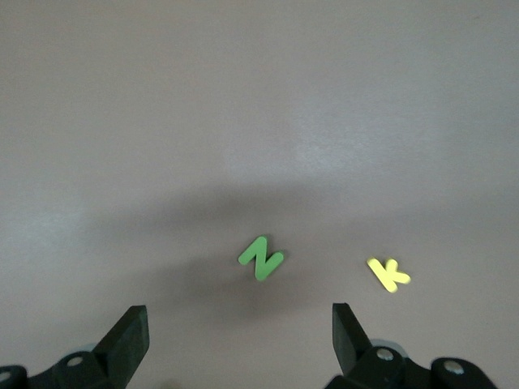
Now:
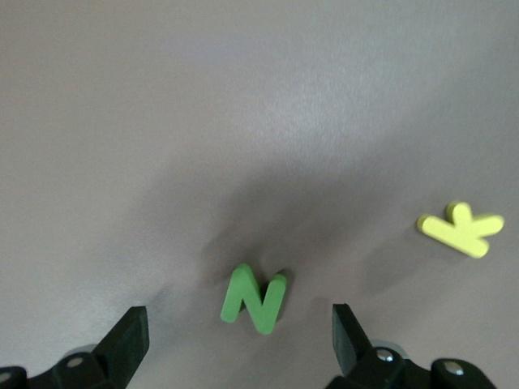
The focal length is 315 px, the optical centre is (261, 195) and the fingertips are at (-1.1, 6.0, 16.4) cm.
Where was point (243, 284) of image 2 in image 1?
[260, 246]
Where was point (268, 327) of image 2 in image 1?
[263, 276]
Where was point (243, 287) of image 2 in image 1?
[259, 248]
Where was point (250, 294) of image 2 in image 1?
[261, 254]
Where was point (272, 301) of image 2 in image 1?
[272, 262]
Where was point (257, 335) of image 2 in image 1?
[252, 279]
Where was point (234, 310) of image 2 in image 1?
[248, 258]
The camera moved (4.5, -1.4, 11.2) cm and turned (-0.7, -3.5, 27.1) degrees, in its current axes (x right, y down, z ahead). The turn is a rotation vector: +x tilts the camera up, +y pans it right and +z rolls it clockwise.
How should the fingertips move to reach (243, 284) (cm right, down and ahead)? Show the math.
Match in image 1: (260, 246)
Lens distortion: small
With the camera's turn undone = (260, 246) rotated by (0.7, 3.5, -27.1) degrees = (301, 233)
Shift in x = 301 − 243 = 58 px
Pixels from centre = 301 − 261 = 40 px
Depth = (focal length × move right − pixels from centre × move ahead) ÷ shift = (315 × 4.5 − 40 × 11.2) ÷ 58 = (1417.5 − 448) ÷ 58 = 969.5 ÷ 58 = 16.7 cm
Right of the camera = (x − centre x) × depth ÷ focal length = (243 − 261) × 16.7 ÷ 315 = -1.0 cm
Down from the camera = (y − centre y) × depth ÷ focal length = (284 − 195) × 16.7 ÷ 315 = 4.7 cm
Offset = (right, down, depth) − fingertips = (-1.0, 4.7, 16.7) − (-1.1, 6.0, 16.4) = (0.1, -1.3, 0.3) cm
Between the fingers? maybe
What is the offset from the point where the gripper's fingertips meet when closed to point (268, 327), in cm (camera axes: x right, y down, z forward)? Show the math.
Match in image 1: (263, 276)
Lens distortion: small
With the camera's turn undone = (263, 276) rotated by (0.7, 3.5, -27.1) degrees = (317, 258)
Shift in y = 258 − 327 = -69 px
Pixels from centre = 258 − 195 = 63 px
Depth = (focal length × move down − pixels from centre × move ahead) ÷ shift = (315 × (-1.4) − 63 × 11.2) ÷ (-69) = (-441 − 705.6) ÷ (-69) = -1146.6 ÷ (-69) = 16.6 cm
Right of the camera = (x − centre x) × depth ÷ focal length = (268 − 261) × 16.6 ÷ 315 = 0.4 cm
Down from the camera = (y − centre y) × depth ÷ focal length = (327 − 195) × 16.6 ÷ 315 = 7.0 cm
Offset = (right, down, depth) − fingertips = (0.4, 7.0, 16.6) − (-1.1, 6.0, 16.4) = (1.5, 1.0, 0.2) cm
Between the fingers? maybe
